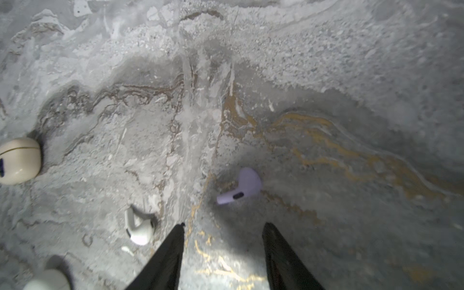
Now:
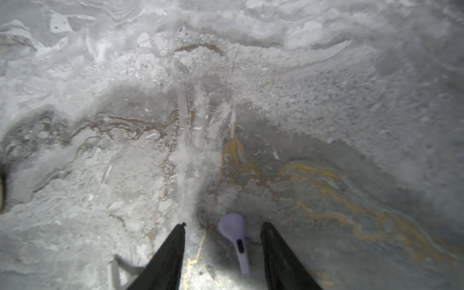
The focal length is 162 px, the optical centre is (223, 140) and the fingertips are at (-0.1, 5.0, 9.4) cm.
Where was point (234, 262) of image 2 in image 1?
[232, 206]
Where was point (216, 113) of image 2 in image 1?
[217, 74]
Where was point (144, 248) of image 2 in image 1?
[154, 197]
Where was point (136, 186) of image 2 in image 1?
[148, 145]
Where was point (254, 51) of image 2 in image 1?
[252, 12]
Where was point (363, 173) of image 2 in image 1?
[355, 119]
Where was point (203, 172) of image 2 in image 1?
[205, 129]
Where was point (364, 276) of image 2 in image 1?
[354, 215]
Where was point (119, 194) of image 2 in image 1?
[133, 153]
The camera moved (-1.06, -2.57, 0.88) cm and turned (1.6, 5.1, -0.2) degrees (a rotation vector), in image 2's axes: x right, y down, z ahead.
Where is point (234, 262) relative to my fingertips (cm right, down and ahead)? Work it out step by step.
Same point in image 1: (232, 206)
Lens distortion: small
With the camera's turn undone = (232, 206) rotated by (-1.6, -5.1, 0.2) degrees = (217, 211)
Parallax in y = 211 − 262 = -51 px
Pixels from centre = 211 − 140 = 71 px
Depth = (focal length × move down − pixels from centre × move ahead) / parallax = (162 × (-2.57) − 71 × 0.88) / (-51) = (-416.34 − 62.48) / (-51) = -478.82 / (-51) = 9.4 cm
Right of the camera ≈ 0.7 cm
Down from the camera ≈ 6.6 cm
From the fingertips = (right, down, depth) − fingertips = (0.7, 6.6, 9.4) − (-0.1, 5.0, 9.4) = (0.8, 1.6, 0.0) cm
Would the fingertips close on that exact spot? maybe
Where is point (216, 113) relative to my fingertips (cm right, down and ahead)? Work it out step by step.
Same point in image 1: (217, 74)
Lens distortion: small
With the camera's turn undone = (217, 74) rotated by (-1.6, -5.1, 0.2) degrees = (203, 79)
Parallax in y = 79 − 113 = -34 px
Pixels from centre = 79 − 140 = -61 px
Depth = (focal length × move down − pixels from centre × move ahead) / parallax = (162 × (-2.57) − (-61) × 0.88) / (-34) = (-416.34 − (-53.68)) / (-34) = -362.66 / (-34) = 10.7 cm
Right of the camera = (x − centre x) × depth / focal length = (216 − 223) × 10.7 / 162 = -0.5 cm
Down from the camera = (y − centre y) × depth / focal length = (113 − 140) × 10.7 / 162 = -1.8 cm
From the fingertips = (right, down, depth) − fingertips = (-0.5, -1.8, 10.7) − (-0.1, 5.0, 9.4) = (-0.4, -6.8, 1.3) cm
Would the fingertips close on that exact spot? no
